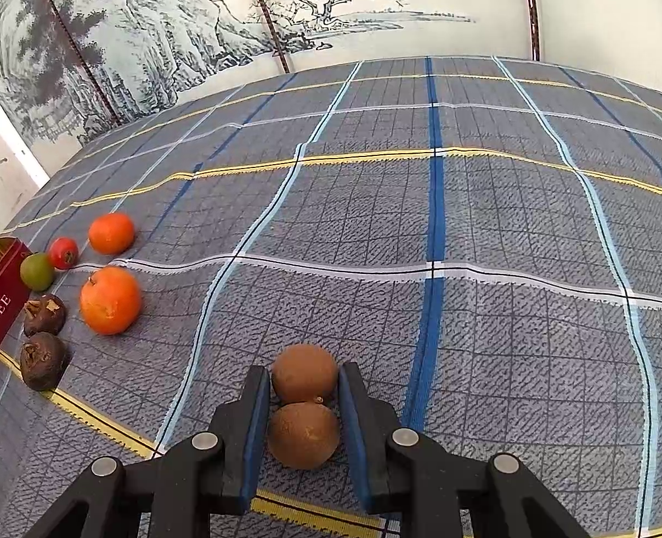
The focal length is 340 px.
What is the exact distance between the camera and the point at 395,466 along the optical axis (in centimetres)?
7.1

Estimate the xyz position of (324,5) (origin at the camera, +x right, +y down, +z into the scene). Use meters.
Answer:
(0.001, -0.489, 0.486)

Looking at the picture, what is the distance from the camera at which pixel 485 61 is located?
380 mm

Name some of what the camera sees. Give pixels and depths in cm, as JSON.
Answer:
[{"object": "table", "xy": [470, 246], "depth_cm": 15.9}]

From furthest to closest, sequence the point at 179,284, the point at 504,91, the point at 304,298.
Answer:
1. the point at 504,91
2. the point at 179,284
3. the point at 304,298

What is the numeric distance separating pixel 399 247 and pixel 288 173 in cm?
11.9

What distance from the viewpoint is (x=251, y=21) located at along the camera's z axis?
1.739 ft

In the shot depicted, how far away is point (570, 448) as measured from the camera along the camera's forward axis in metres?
0.085

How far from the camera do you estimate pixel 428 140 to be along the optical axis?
0.240 metres

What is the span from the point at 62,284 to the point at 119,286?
13.7 centimetres

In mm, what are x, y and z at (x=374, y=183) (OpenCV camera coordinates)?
(29, -55, 212)

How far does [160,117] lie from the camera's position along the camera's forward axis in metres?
0.541

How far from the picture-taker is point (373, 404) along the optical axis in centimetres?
9.4

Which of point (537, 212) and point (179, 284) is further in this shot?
point (179, 284)

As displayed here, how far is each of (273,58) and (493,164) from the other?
1.889 ft

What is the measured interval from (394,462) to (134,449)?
0.120 m

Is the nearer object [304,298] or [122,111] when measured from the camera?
[304,298]

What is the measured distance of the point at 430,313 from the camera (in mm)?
138
